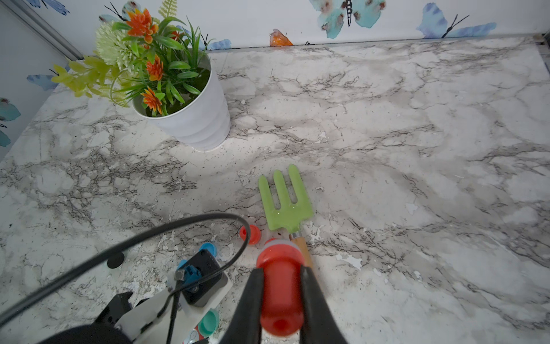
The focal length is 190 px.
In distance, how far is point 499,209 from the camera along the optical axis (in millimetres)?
247

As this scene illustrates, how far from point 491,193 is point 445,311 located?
15.8 cm

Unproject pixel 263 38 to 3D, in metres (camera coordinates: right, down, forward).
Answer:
(-0.031, -0.291, 0.456)

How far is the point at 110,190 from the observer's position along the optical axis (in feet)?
1.216

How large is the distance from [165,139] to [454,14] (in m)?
0.592

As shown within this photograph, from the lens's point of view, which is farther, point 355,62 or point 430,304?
point 355,62

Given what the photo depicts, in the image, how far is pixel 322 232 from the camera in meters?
0.272

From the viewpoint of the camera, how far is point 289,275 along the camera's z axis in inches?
3.30

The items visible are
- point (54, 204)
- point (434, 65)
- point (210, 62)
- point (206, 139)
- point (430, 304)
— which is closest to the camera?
point (430, 304)

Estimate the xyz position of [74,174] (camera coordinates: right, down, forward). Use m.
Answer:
(-0.427, 0.008, 0.404)

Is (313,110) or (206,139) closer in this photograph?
(206,139)

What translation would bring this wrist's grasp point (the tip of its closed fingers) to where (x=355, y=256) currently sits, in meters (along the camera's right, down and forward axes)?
(0.103, 0.055, 0.158)

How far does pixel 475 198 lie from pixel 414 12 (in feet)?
1.076

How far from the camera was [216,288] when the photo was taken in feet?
0.521

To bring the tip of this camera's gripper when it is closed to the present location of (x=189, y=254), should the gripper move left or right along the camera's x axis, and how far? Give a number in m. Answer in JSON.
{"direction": "left", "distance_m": 0.135}

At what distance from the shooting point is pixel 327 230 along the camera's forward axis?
0.272m

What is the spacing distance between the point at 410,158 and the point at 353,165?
0.084 metres

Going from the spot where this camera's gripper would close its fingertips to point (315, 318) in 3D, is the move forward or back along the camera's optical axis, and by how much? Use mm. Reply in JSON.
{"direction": "back", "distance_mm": 30}

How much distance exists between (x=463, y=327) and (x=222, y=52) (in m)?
0.623

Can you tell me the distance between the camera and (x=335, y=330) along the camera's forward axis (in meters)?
0.061

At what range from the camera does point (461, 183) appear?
0.266 m

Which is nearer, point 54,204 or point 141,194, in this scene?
point 141,194

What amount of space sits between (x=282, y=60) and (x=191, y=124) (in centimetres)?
26.0

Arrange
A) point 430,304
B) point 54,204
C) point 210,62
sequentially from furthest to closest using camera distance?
point 54,204 → point 210,62 → point 430,304

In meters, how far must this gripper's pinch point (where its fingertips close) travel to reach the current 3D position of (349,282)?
0.192

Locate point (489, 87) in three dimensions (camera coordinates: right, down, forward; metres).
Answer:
(0.349, -0.127, 0.313)

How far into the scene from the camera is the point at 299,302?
76 millimetres
